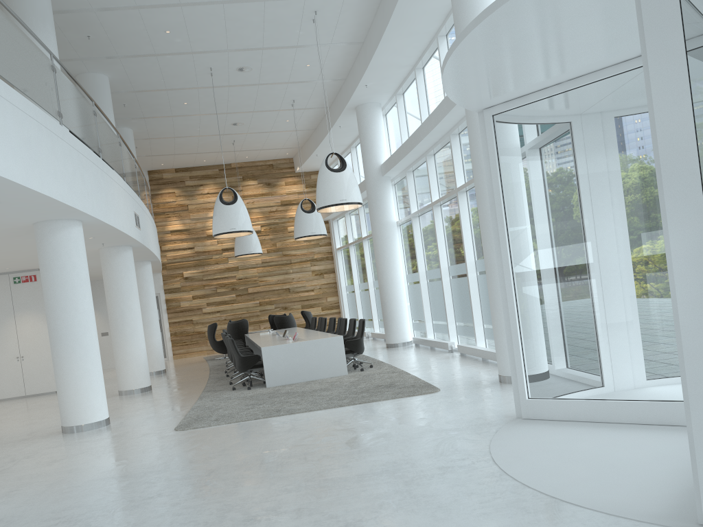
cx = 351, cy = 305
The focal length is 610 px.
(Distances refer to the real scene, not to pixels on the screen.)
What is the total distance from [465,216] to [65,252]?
6.90 meters

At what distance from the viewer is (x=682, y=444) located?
15.2 feet

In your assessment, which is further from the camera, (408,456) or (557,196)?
(557,196)

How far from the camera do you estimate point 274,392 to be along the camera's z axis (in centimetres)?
1012

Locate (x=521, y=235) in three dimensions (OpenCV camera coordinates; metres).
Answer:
(1.66, -0.69, 5.96)

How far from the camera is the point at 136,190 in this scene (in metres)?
13.4

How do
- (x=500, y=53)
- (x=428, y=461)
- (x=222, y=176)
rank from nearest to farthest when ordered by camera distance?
(x=500, y=53) < (x=428, y=461) < (x=222, y=176)

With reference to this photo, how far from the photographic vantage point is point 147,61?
12.4m

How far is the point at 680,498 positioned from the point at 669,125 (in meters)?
2.17

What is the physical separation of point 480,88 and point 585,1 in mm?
1540

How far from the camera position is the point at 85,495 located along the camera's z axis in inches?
214

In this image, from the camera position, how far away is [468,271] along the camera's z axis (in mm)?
11513

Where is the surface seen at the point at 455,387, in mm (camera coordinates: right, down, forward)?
(1448, 1138, 8474)

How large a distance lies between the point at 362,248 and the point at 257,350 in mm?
5133

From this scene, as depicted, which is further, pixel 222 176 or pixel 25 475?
pixel 222 176

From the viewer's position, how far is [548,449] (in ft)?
16.3

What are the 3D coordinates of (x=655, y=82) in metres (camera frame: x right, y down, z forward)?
(1.55, -1.14, 3.10)

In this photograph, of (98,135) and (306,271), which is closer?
(98,135)

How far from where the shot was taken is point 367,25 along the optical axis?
12.0 m

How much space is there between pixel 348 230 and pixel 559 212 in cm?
1529

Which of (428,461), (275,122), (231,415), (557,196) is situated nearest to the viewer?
(428,461)

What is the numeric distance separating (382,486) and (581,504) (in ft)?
4.81

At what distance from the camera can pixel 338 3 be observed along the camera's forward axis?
1098cm
